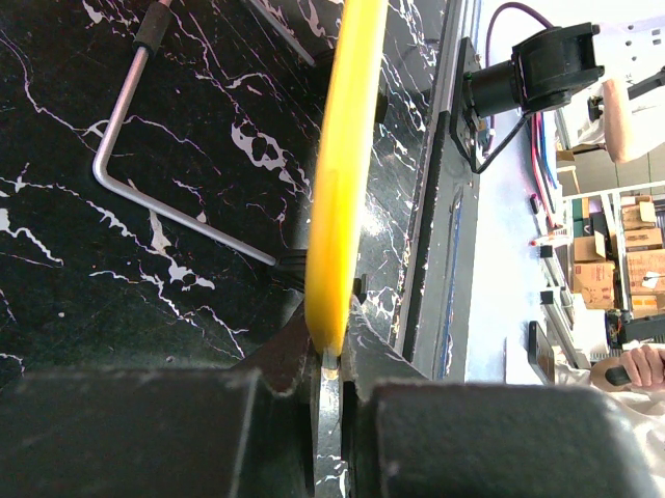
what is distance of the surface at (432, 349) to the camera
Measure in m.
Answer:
0.397 metres
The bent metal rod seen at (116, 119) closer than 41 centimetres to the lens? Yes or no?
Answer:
yes
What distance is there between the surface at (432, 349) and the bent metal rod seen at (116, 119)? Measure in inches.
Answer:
13.0 inches
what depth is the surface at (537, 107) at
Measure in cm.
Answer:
50.2 centimetres
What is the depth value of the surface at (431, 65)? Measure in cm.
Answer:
48.6 centimetres
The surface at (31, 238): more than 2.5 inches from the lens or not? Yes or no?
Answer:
yes
